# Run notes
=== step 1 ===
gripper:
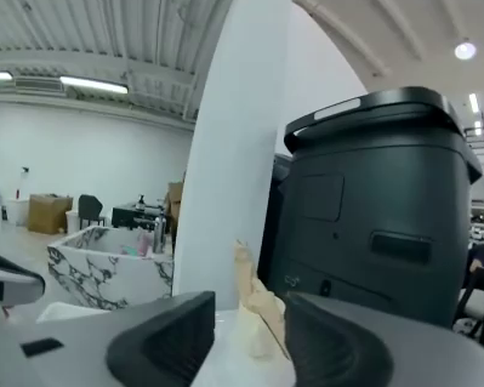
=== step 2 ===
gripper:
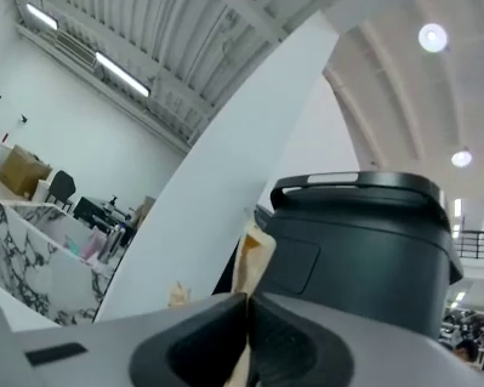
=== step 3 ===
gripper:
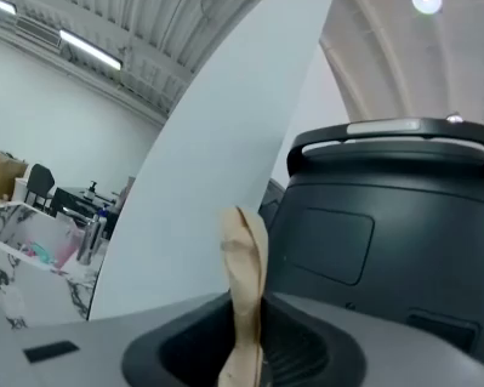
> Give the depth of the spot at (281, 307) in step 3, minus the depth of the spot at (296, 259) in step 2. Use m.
-0.34m
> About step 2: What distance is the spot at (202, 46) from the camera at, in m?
~1.91m
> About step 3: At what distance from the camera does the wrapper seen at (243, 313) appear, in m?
~0.09m
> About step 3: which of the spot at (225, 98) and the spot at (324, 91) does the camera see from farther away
The spot at (324, 91)
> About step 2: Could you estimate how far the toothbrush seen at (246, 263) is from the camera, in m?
~0.11m
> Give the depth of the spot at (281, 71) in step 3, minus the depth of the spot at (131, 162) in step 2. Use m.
-3.01m
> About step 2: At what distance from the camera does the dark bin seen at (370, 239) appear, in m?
~0.32m
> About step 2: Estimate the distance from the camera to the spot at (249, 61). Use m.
~1.87m
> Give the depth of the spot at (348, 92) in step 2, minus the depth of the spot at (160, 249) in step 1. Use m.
2.74m
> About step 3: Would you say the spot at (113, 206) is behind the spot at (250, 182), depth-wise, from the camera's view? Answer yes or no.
Yes
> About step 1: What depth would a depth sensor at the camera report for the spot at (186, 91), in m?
~2.98m
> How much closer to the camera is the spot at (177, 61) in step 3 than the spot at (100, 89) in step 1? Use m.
0.60m
